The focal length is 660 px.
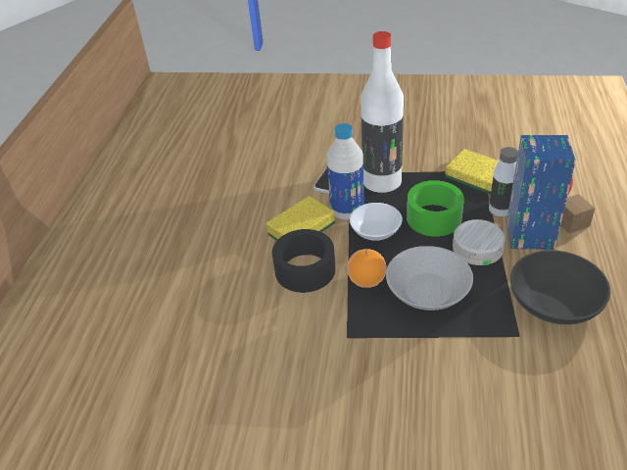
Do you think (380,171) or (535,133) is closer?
(380,171)

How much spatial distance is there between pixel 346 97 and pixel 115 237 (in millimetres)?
630

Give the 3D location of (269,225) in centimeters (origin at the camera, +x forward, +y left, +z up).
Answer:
(117.6, 7.7, 1.6)

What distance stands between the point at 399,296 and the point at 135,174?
0.645 metres

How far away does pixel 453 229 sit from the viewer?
1.163m

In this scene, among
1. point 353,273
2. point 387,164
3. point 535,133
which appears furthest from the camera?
point 535,133

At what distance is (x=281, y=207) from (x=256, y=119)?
0.320 meters

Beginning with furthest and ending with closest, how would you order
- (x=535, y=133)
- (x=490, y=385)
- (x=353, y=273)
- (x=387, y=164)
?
(x=535, y=133)
(x=387, y=164)
(x=353, y=273)
(x=490, y=385)

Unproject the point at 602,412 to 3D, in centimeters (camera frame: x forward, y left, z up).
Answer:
(88.5, -38.9, -24.0)

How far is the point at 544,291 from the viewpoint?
104.7 cm

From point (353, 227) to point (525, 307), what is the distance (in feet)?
1.060

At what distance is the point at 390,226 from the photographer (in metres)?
1.182

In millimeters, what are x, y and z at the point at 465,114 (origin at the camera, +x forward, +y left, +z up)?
(1452, -335, 266)

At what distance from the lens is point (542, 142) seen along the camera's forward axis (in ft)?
3.395

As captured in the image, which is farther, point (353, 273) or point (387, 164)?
point (387, 164)

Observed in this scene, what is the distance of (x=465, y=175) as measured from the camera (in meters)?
1.250

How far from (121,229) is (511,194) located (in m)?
0.706

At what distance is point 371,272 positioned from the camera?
1045 millimetres

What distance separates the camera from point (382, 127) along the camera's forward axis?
45.97 inches

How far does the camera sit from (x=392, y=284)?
1051 millimetres

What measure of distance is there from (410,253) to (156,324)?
16.81 inches

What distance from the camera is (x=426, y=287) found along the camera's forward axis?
3.508ft
